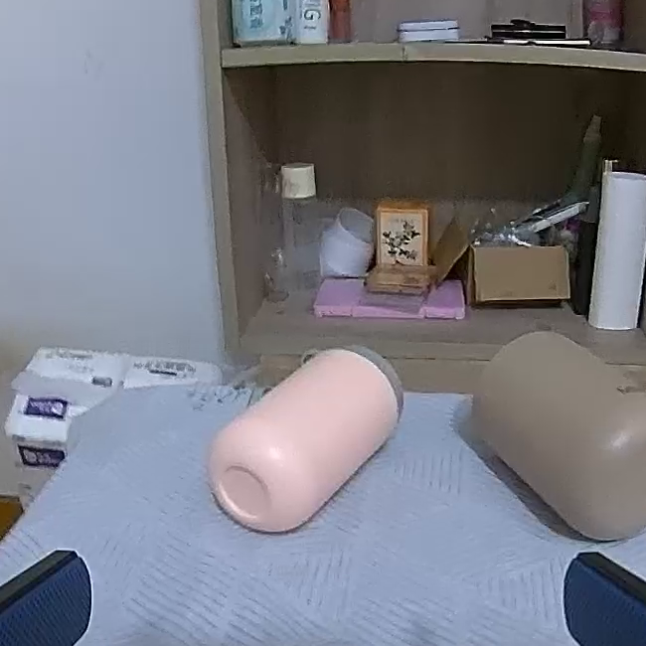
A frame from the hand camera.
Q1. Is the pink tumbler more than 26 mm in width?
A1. Yes

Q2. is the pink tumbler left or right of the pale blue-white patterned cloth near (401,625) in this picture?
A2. Left

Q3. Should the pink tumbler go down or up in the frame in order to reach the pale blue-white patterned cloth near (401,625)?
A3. Down

